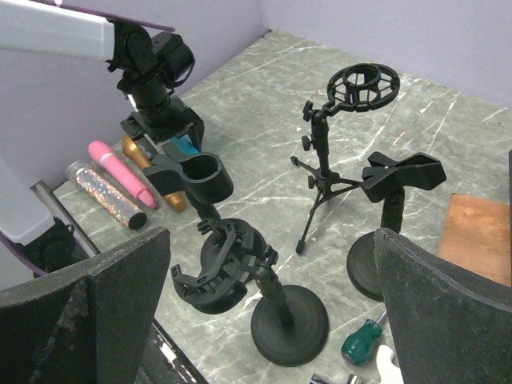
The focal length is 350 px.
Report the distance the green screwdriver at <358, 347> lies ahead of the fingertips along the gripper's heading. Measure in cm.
4.7 cm.
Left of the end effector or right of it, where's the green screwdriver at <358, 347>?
Right.
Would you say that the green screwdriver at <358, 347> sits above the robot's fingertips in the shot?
No.
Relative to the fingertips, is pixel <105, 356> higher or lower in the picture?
Lower.
